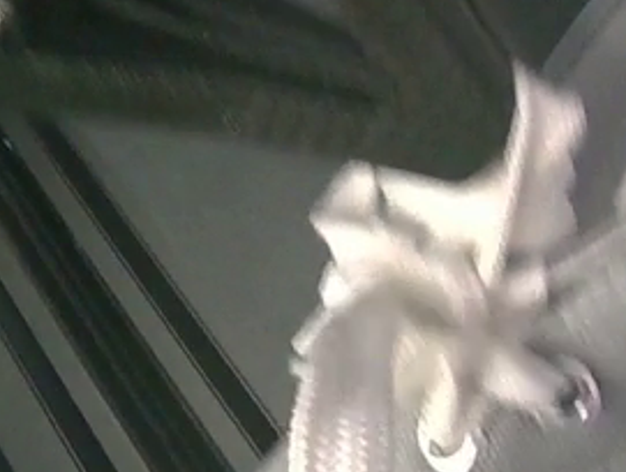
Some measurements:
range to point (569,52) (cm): 15.5
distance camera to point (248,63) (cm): 11.7
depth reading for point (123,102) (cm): 11.6
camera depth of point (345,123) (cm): 11.5
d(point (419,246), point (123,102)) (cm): 4.4
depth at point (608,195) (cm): 13.0
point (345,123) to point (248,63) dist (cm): 1.5
